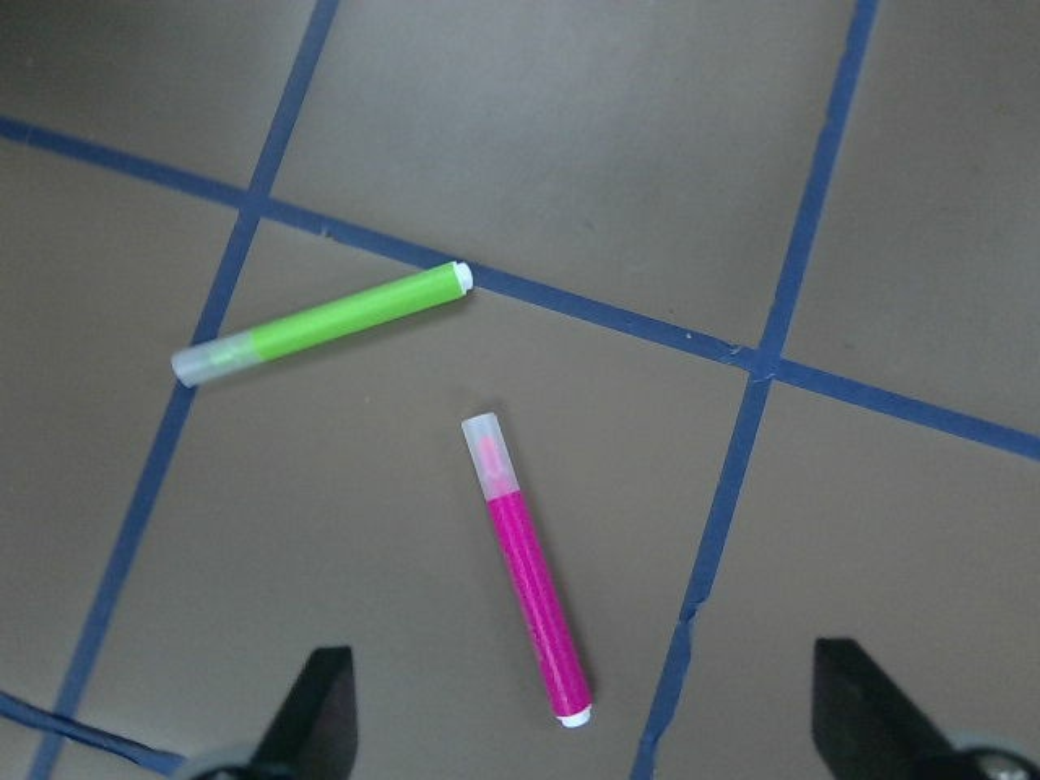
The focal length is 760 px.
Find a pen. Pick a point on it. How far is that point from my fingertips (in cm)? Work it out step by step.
Where the fingertips would meet: at (578, 662), depth ≈ 16.0 cm
Pen: at (525, 561), depth ≈ 31.4 cm
Ahead = object depth - fingertip depth = 31.4 - 16.0 = 15.4 cm
Right of the fingertips ≈ -1.1 cm
Down from the fingertips ≈ 1.3 cm
Total distance = √(ahead² + right² + down²) = √(15.4² + (-1.1)² + 1.3²) = 15.5 cm
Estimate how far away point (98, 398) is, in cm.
33.3
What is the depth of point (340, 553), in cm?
32.4
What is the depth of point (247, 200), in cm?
34.1
